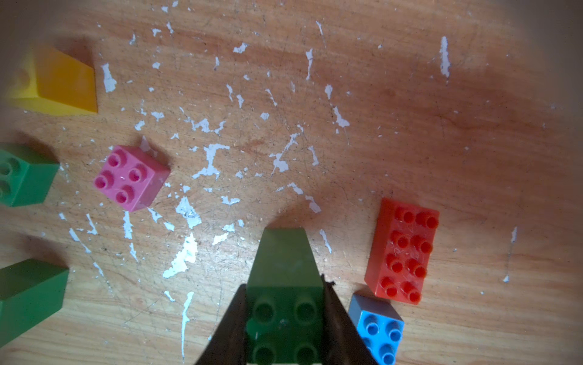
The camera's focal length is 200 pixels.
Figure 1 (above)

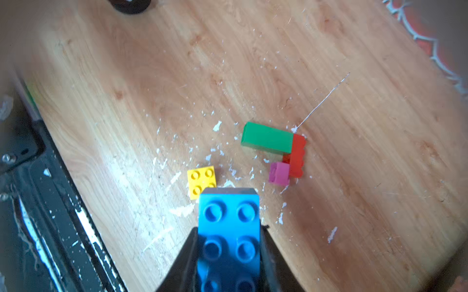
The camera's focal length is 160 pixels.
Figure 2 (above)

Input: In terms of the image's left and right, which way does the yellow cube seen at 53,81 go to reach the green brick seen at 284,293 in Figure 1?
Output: Right.
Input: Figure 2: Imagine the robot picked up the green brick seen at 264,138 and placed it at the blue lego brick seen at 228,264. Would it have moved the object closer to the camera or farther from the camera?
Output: Closer.
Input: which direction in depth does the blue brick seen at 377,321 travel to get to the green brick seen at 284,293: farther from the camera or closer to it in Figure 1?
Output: Closer.
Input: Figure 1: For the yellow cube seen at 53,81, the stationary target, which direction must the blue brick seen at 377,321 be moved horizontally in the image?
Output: Left.
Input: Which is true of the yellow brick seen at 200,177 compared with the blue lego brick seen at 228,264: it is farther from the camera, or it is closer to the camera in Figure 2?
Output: Farther.
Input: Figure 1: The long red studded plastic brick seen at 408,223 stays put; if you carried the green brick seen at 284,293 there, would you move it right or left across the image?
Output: Right.
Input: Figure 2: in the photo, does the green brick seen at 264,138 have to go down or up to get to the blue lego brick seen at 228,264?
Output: Down.
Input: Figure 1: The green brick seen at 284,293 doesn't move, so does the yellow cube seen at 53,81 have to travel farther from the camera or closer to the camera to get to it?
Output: Closer.
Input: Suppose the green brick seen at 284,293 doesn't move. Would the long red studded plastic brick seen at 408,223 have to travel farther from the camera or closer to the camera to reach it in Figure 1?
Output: Closer.
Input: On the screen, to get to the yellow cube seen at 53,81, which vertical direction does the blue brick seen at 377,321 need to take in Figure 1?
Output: Up.
